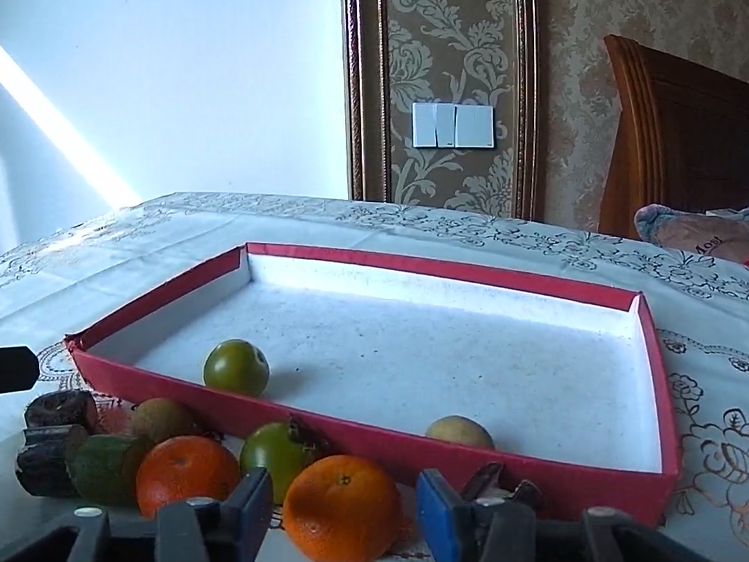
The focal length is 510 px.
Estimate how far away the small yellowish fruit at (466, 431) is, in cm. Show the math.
Real size ≈ 2.6 cm
Endpoints: (431, 424), (491, 436)
Size in pixels = √((491 - 431)² + (436 - 424)²) = 61 px
Distance from the camera = focal length × real size / size in pixels = 510 × 2.6 / 61 = 21.7 cm
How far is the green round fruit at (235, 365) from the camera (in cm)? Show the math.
Real size ≈ 3.4 cm
Endpoints: (206, 359), (269, 374)
Size in pixels = √((269 - 206)² + (374 - 359)²) = 65 px
Distance from the camera = focal length × real size / size in pixels = 510 × 3.4 / 65 = 26.7 cm
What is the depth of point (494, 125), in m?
0.948
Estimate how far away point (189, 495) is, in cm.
18.3
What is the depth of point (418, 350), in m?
0.316
